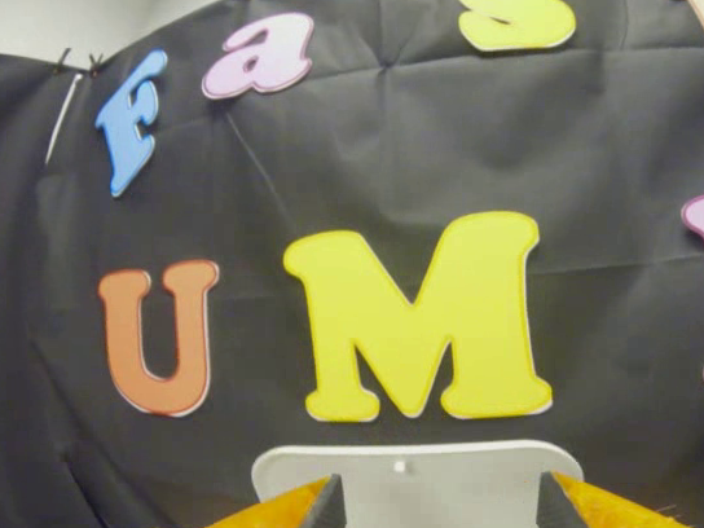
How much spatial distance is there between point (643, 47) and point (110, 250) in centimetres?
104.0

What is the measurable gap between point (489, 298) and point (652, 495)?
430 millimetres

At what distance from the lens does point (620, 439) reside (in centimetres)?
42.1

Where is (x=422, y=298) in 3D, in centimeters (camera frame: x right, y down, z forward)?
(9.2, 5.1, 53.6)

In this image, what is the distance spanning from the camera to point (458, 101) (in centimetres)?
55.9

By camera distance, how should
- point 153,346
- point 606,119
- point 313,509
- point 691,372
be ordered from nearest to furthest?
point 313,509 → point 691,372 → point 606,119 → point 153,346

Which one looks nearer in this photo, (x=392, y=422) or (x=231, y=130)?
(x=392, y=422)

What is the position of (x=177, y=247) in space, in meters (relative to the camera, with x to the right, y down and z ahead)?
(-0.311, -0.037, 0.689)

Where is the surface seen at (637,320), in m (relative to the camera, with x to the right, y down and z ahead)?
(0.359, 0.077, 0.432)

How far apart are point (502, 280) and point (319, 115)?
40.6 cm

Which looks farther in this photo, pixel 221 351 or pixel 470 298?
pixel 221 351

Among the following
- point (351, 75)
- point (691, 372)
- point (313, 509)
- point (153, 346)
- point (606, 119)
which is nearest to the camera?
point (313, 509)

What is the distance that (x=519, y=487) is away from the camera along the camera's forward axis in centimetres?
17.5

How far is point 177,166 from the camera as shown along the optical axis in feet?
2.34

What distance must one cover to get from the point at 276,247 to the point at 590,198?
45.4 cm

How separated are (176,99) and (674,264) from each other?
0.94 m

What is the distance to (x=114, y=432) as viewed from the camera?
70.1 cm

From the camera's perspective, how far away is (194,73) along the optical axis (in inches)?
29.07

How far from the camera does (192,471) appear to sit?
632 mm

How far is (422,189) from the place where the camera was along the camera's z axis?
1.833 ft

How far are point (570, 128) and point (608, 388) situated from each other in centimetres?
41.3

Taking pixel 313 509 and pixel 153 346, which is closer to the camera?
pixel 313 509

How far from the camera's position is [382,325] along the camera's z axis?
1.807 ft
